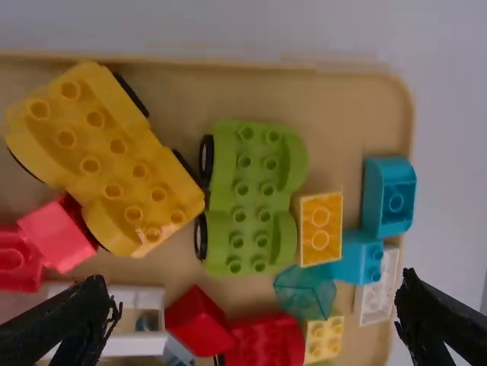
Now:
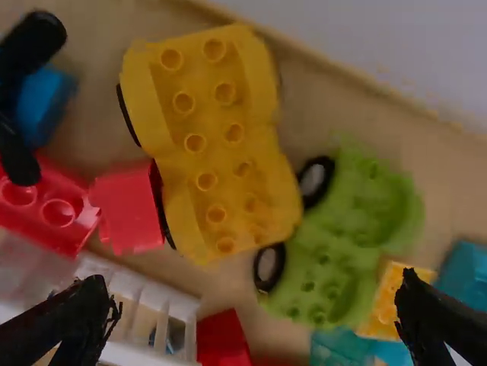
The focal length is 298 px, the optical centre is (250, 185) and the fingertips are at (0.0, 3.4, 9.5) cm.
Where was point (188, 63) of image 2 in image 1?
[55, 107]
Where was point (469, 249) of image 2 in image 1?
[373, 163]
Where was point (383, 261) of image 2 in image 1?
[295, 199]
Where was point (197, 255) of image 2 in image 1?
[131, 252]
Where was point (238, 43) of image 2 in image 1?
[87, 79]
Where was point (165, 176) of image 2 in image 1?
[80, 199]
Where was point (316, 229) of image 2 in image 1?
[223, 194]
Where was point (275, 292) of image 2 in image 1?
[210, 257]
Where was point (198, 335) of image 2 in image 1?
[172, 316]
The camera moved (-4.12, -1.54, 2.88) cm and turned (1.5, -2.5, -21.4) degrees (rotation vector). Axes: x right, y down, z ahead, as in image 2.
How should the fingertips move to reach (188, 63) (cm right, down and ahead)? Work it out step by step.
In image 1: (55, 107)
Lens distortion: small
Corrected for the turn = (55, 107) rotated by (-1.5, 2.5, 21.4) degrees = (113, 56)
Disparity in x = 113 - 188 = -75 px
Pixels from centre = 113 - 250 = -137 px
Depth = (focal length × move right - pixels from centre × move ahead) / disparity = (298 × (-4.12) - (-137) × 2.88) / (-75) = (-1227.76 - (-394.56)) / (-75) = -833.2 / (-75) = 11.1 cm
Right of the camera = (x - centre x) × depth / focal length = (188 - 250) × 11.1 / 298 = -2.3 cm
Down from the camera = (y - centre y) × depth / focal length = (63 - 185) × 11.1 / 298 = -4.5 cm
From the fingertips = (right, down, depth) - fingertips = (-2.3, -4.5, 11.1) - (0.0, 3.4, 9.5) = (-2.3, -7.9, 1.6) cm
Between the fingers? no
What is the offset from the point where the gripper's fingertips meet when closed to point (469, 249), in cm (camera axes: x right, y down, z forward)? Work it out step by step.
In image 1: (373, 163)
Lens distortion: small
Corrected for the turn = (373, 163) rotated by (-1.5, 2.5, 21.4) degrees = (386, 220)
Disparity in x = 386 - 469 = -83 px
Pixels from centre = 386 - 250 = 136 px
Depth = (focal length × move right - pixels from centre × move ahead) / disparity = (298 × (-4.12) - 136 × 2.88) / (-83) = (-1227.76 - 391.68) / (-83) = -1619.44 / (-83) = 19.5 cm
Right of the camera ≈ 14.6 cm
Down from the camera ≈ 4.2 cm
From the fingertips = (right, down, depth) - fingertips = (14.6, 4.2, 19.5) - (0.0, 3.4, 9.5) = (14.6, 0.8, 10.0) cm
Between the fingers? no
